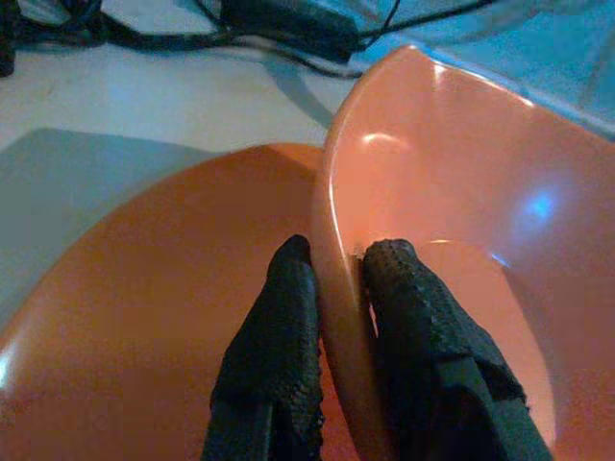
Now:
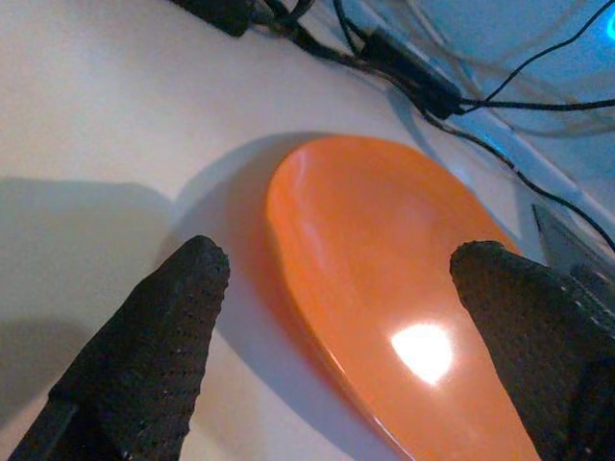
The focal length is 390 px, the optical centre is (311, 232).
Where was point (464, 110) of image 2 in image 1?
[365, 45]
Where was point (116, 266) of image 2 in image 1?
out of view
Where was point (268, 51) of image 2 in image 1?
[70, 75]
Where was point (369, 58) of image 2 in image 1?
[232, 21]
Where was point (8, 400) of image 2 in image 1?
out of view
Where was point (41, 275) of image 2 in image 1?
out of view
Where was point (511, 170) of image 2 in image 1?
hidden
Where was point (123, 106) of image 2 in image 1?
out of view
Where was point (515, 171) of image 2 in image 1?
hidden
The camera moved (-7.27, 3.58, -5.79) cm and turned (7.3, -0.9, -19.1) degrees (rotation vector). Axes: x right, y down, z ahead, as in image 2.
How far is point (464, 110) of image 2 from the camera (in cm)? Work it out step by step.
In image 1: (365, 45)
Lens distortion: small
With the camera's turn undone = (365, 45) rotated by (-7.3, 0.9, 19.1) degrees = (416, 129)
Parallax in x = 416 − 464 = -48 px
Pixels from centre = 416 − 311 = 105 px
Depth = (focal length × move right − pixels from centre × move ahead) / parallax = (390 × (-7.27) − 105 × (-5.79)) / (-48) = (-2835.3 − (-607.95)) / (-48) = -2227.35 / (-48) = 46.4 cm
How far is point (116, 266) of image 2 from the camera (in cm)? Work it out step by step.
In image 1: out of view, so can't triangulate
Depth by eye ≈ 12.5 cm
